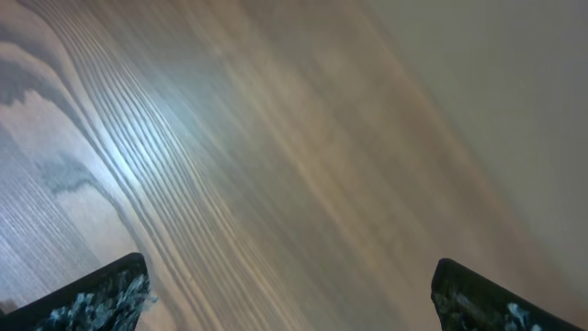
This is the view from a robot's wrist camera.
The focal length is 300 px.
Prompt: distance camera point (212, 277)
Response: ~36.4cm

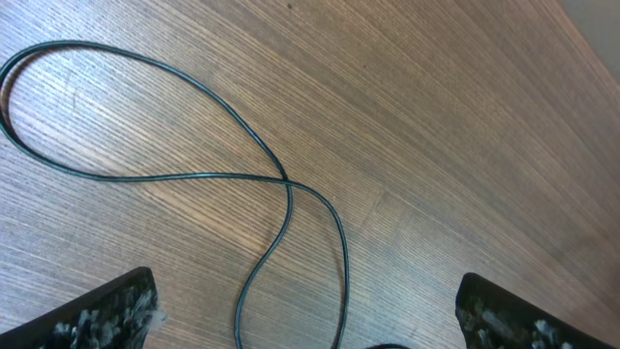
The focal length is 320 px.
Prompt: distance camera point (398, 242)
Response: ~27.8cm

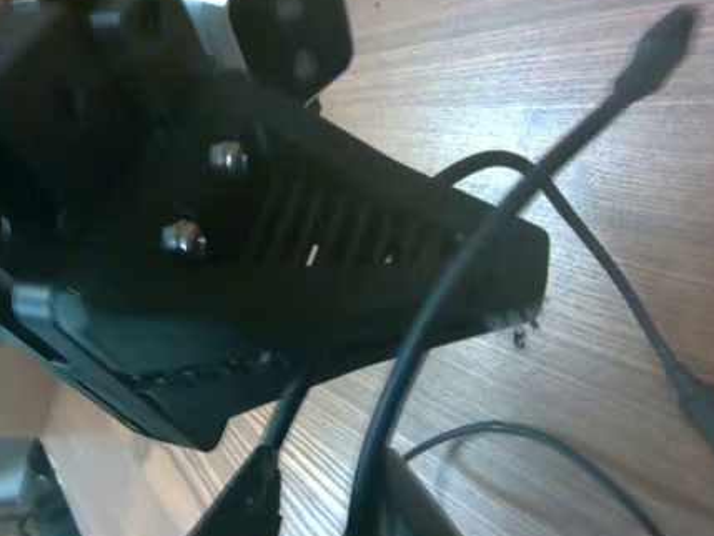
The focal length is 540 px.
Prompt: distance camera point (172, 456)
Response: ~47.7cm

